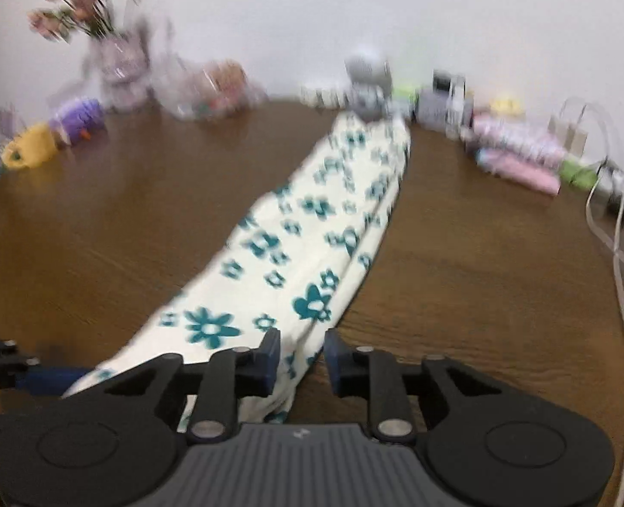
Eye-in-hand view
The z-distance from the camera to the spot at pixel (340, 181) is 32.7 cm.
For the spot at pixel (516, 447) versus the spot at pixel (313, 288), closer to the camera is the spot at pixel (516, 447).
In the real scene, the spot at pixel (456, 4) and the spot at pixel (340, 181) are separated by 49.4 cm, point to point.
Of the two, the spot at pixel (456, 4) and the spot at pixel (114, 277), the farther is the spot at pixel (456, 4).
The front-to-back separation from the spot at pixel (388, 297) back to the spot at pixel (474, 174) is 15.8 cm.
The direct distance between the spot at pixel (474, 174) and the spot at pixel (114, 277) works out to 45.8 cm.
